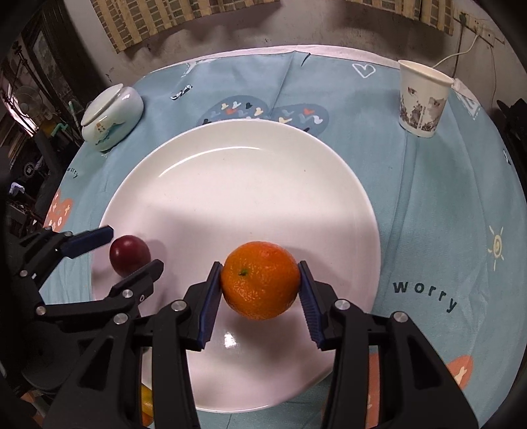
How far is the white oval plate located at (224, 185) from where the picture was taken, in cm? I'd estimate 18.8 centimeters.
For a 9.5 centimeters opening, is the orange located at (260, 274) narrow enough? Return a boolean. true
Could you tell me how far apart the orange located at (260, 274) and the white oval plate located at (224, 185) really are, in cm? My estimate is 11.4 centimeters.
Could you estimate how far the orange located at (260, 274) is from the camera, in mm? About 96 millimeters from the camera.
